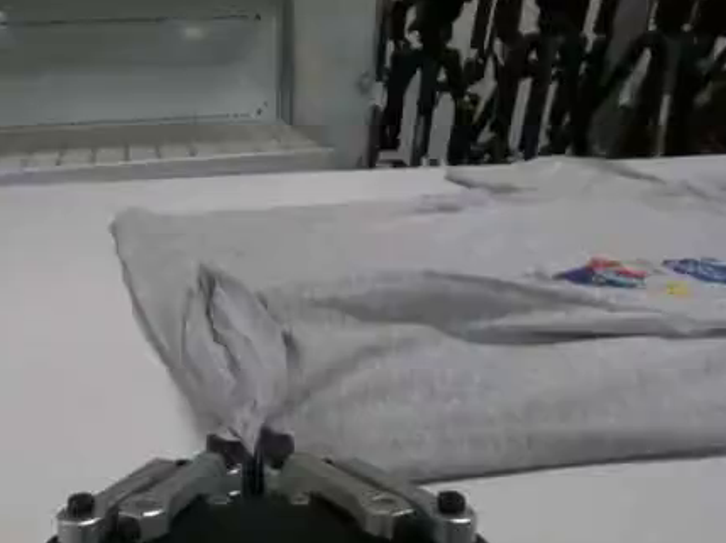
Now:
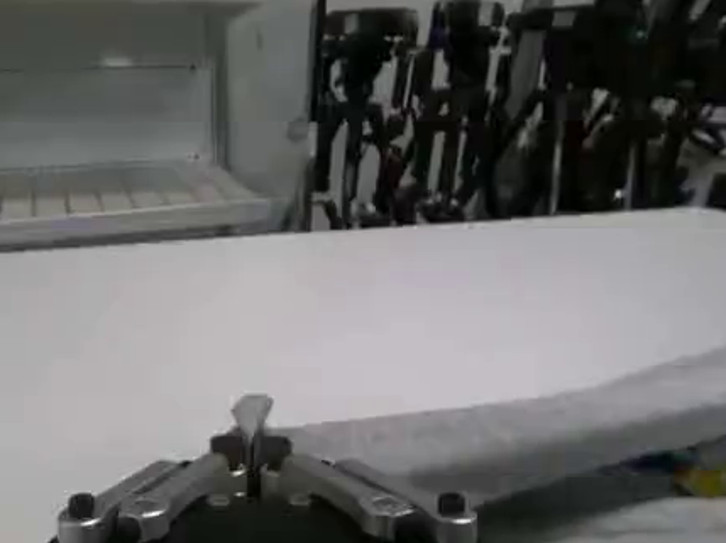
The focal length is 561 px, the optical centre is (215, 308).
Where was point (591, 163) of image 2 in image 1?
[705, 117]
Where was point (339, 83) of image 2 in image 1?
[413, 29]
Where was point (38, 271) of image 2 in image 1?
[86, 198]
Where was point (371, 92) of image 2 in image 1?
[449, 36]
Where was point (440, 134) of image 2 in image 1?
[526, 81]
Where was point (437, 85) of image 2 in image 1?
[524, 29]
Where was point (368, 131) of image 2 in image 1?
[442, 78]
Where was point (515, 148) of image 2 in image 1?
[615, 101]
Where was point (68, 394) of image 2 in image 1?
[101, 299]
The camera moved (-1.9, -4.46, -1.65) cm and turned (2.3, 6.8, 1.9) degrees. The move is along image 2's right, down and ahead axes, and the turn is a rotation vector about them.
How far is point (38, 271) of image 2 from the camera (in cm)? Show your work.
Same point in image 1: (86, 198)
Lens distortion: small
Without the rotation = (86, 198) rotated by (-2.3, -6.8, -1.9) degrees = (11, 223)
Shift in y = 223 - 271 = -48 px
Pixels from centre = 223 - 308 = -85 px
Depth = (focal length * move down - pixels from centre * move ahead) / shift = (561 * (-4.46) - (-85) * (-1.65)) / (-48) = (-2502.06 - 140.25) / (-48) = -2642.31 / (-48) = 55.0 cm
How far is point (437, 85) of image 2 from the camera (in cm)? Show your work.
Same point in image 1: (524, 29)
Lens distortion: small
Without the rotation = (524, 29) rotated by (-2.3, -6.8, -1.9) degrees = (429, 62)
Shift in y = 62 - 85 = -23 px
Pixels from centre = 62 - 308 = -246 px
Depth = (focal length * move down - pixels from centre * move ahead) / shift = (561 * (-4.46) - (-246) * (-1.65)) / (-23) = (-2502.06 - 405.9) / (-23) = -2907.96 / (-23) = 126.4 cm
